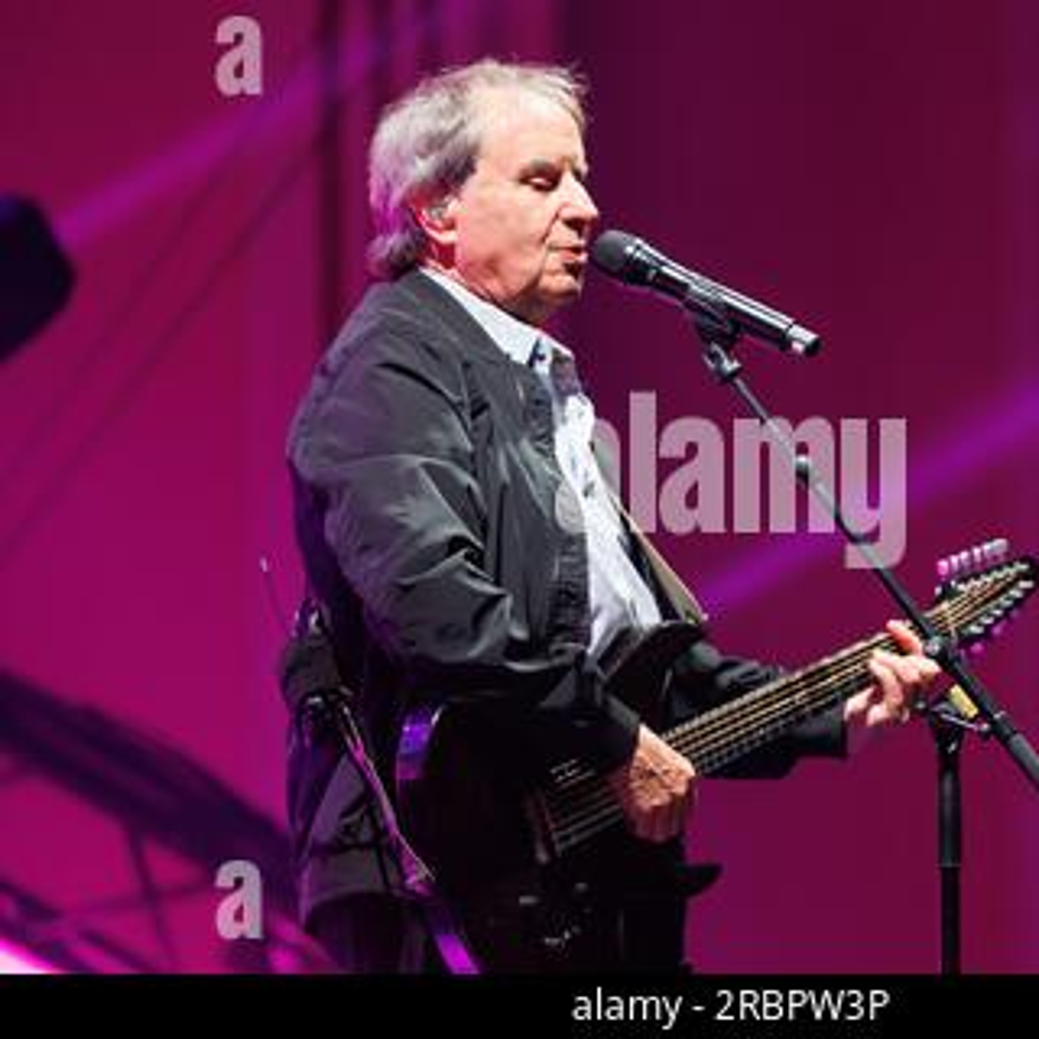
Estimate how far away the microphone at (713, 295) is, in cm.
603.9
